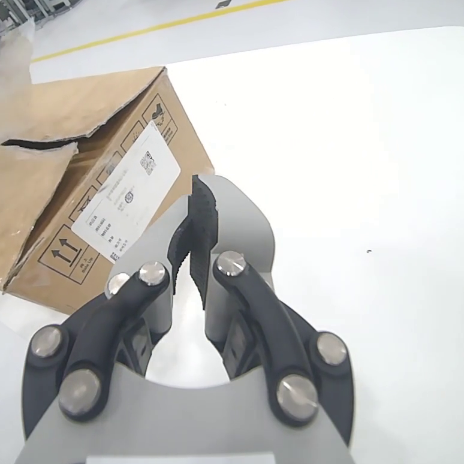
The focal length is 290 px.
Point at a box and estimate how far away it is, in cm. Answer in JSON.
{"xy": [31, 218], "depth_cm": 21.3}
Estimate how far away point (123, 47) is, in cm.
250.6
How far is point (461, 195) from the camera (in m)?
0.26
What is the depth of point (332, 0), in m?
1.71
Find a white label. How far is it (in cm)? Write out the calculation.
Position in the image: (122, 209)
Opposite edges: (93, 247), (168, 147)
Apparent span = √((168 - 93)² + (247 - 147)²) = 125 px
Actual span ≈ 12.5 cm
Distance = focal length × actual span / apparent span = 290 × 12.5 / 125 = 29.0 cm
